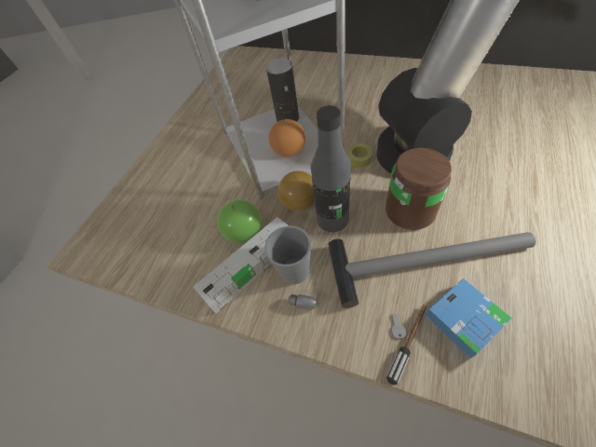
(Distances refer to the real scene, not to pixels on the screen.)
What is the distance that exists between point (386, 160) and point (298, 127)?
0.184 meters

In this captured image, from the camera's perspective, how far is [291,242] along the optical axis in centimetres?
51.7

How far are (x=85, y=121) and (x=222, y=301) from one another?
2119mm

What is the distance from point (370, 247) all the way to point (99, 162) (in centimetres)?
180.1

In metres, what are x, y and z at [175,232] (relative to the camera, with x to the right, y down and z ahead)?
(-0.235, 0.017, 0.617)

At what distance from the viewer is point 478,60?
0.475 meters

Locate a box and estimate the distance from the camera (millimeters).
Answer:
[467,318], 443 millimeters

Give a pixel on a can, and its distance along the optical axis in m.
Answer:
(283, 88), 0.653 m

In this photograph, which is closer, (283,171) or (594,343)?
(594,343)

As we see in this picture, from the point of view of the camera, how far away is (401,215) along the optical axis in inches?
21.03

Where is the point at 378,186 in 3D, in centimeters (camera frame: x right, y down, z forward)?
(15.6, -7.1, 62.4)

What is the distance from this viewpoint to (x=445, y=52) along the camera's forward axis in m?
0.474

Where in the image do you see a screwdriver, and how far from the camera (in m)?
(403, 354), 0.436 m

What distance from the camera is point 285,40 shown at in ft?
2.174

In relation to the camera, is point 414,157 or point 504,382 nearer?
point 504,382

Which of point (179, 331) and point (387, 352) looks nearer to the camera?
point (387, 352)

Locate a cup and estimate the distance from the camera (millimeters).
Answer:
[290, 251], 535 millimeters

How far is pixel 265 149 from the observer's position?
0.699 meters

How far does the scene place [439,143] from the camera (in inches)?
22.22

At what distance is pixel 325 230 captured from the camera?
1.899 feet

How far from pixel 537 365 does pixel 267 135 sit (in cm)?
62.1
